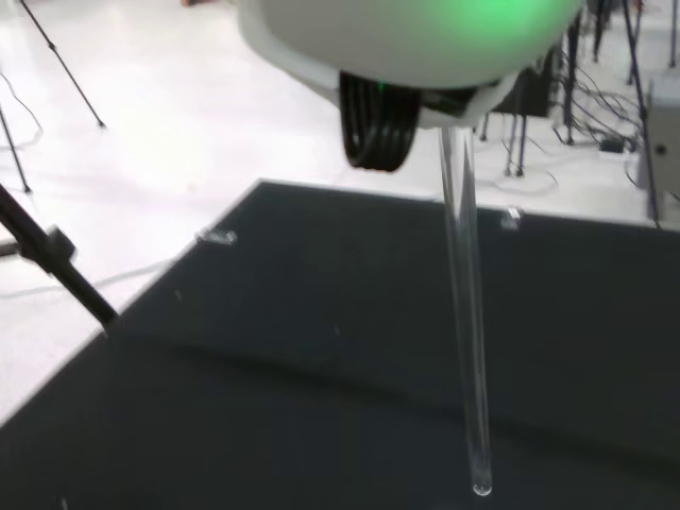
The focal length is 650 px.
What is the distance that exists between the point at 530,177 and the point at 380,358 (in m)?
2.092

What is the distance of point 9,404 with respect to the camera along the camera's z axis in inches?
61.94

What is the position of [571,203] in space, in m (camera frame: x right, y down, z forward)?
(0.817, -0.189, 2.341)

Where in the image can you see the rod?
[468,320]

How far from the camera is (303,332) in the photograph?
62.4 cm

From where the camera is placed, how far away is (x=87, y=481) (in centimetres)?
49.4

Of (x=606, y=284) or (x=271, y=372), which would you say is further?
(x=606, y=284)

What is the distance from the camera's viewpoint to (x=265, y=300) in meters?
0.672

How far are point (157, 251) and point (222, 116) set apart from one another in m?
1.178

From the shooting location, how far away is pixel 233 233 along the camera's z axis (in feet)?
2.590

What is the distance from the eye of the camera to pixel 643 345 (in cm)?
57.9

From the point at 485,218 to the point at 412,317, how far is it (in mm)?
209

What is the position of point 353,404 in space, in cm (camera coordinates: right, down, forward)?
(0.9, 12.4, 54.2)

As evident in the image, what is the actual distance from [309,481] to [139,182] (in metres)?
2.265

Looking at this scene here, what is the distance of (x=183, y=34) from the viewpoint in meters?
4.377

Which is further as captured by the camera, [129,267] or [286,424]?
[129,267]

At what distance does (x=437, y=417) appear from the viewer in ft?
1.723
